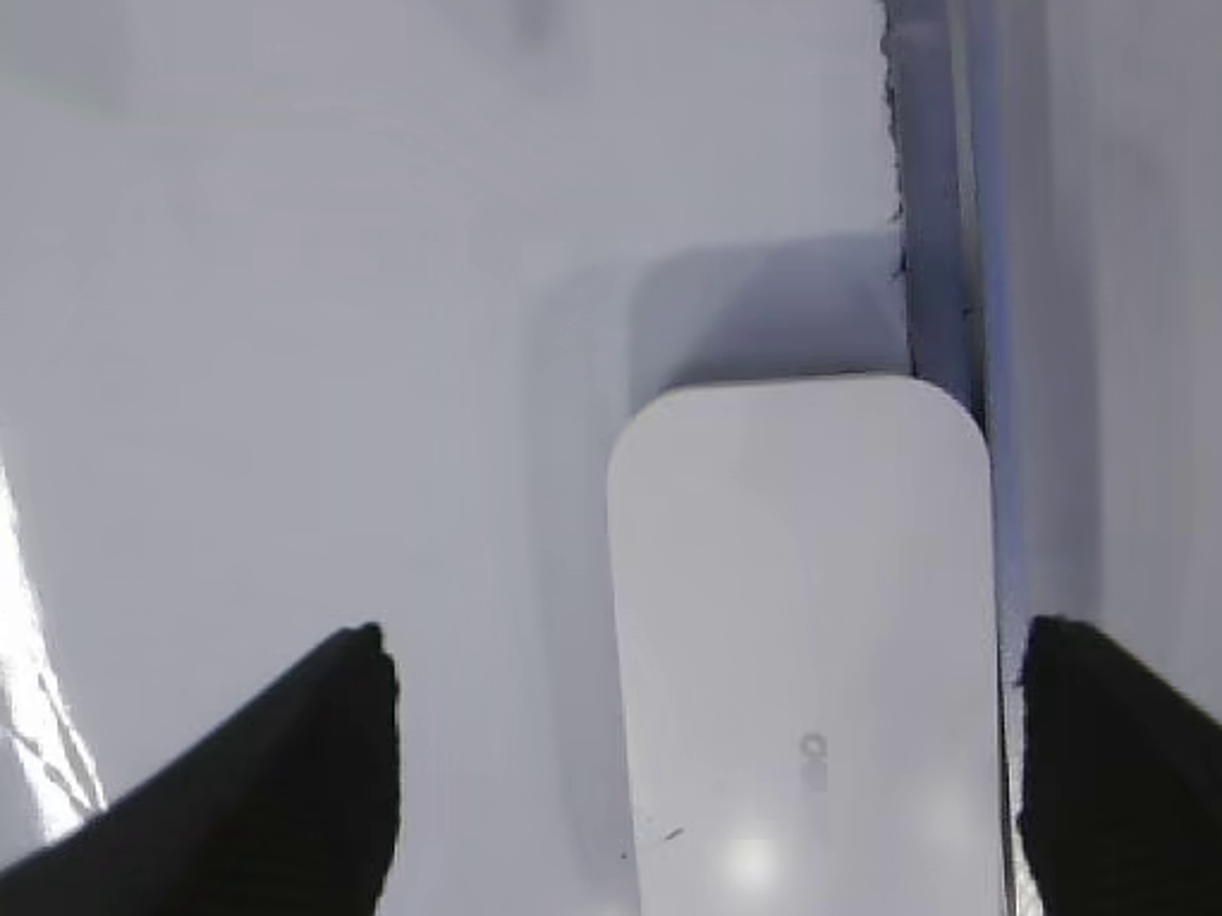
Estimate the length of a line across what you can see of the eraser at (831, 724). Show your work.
Actual span ≈ 6.3 cm
Edges: (628, 733), (996, 718)
Apparent span = √((996 - 628)² + (733 - 718)²) = 368 px
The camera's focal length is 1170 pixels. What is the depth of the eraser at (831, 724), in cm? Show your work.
Depth = focal length × actual span / apparent span = 1170 × 6.3 / 368 = 20.0 cm
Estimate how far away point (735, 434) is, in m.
0.19
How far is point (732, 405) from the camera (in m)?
0.19
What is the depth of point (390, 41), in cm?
19.6
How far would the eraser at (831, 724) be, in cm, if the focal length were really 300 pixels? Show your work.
Depth = focal length × actual span / apparent span = 300 × 6.3 / 368 = 5.1 cm
